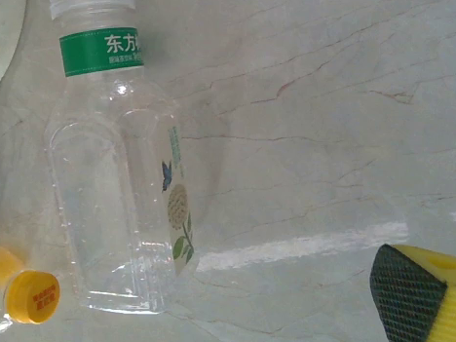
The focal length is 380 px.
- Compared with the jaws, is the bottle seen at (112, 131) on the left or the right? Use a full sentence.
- The bottle seen at (112, 131) is positioned to the gripper's left.
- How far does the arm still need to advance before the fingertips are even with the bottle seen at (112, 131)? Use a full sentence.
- The forward distance from the fingertips along the tool axis to the bottle seen at (112, 131) is 0.080m.
